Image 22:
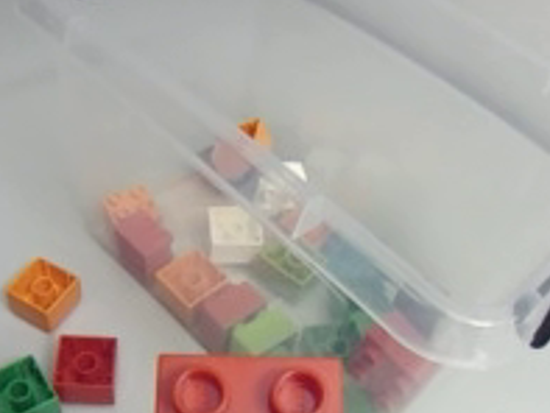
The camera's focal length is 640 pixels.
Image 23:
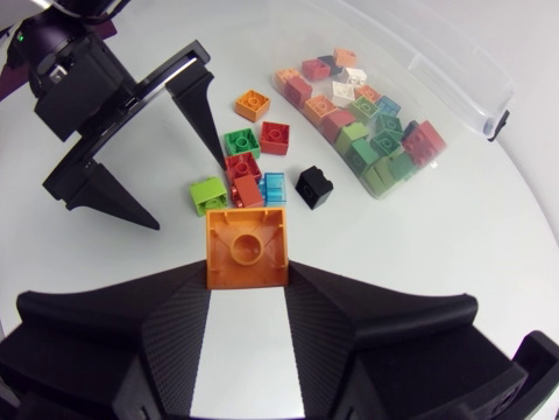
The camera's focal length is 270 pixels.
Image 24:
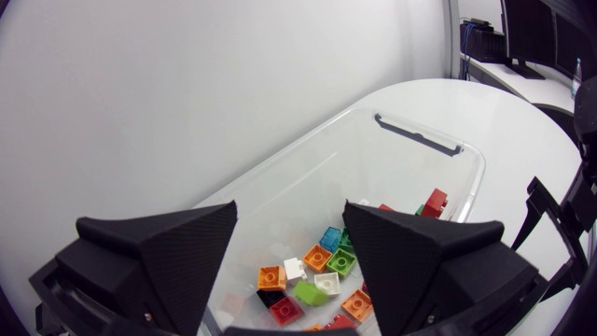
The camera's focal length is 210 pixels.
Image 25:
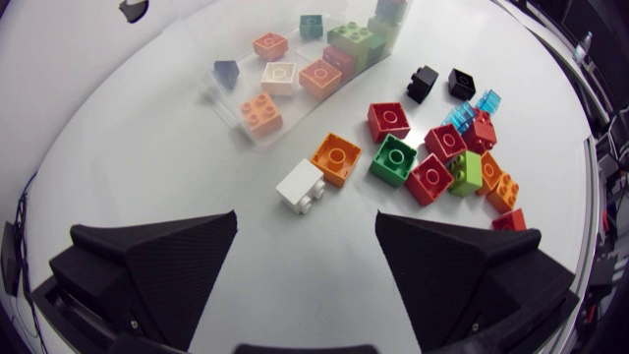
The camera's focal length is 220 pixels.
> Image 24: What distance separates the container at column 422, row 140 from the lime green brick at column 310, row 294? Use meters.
Roughly 0.220 m in a straight line.
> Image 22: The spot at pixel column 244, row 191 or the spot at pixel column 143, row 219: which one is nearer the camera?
The spot at pixel column 244, row 191 is nearer.
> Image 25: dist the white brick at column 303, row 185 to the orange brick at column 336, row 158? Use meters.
I get 0.045 m.
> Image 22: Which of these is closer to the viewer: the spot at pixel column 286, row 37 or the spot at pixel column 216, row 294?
That would be the spot at pixel column 216, row 294.
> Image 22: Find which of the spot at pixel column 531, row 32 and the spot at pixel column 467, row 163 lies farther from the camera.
The more distant is the spot at pixel column 531, row 32.
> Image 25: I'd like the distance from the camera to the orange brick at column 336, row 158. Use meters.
Roughly 0.187 m.
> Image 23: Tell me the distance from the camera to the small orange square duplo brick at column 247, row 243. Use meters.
Around 0.099 m.
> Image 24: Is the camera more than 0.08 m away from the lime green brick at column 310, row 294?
Yep.
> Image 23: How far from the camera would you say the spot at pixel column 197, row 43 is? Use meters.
About 0.156 m from the camera.
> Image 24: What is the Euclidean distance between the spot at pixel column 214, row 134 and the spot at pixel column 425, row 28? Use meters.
About 1.184 m.
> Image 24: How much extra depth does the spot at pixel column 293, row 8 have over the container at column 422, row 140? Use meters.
Close to 0.217 m.
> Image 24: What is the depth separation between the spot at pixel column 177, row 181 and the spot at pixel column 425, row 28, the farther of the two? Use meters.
The spot at pixel column 425, row 28 is farther by 0.410 m.
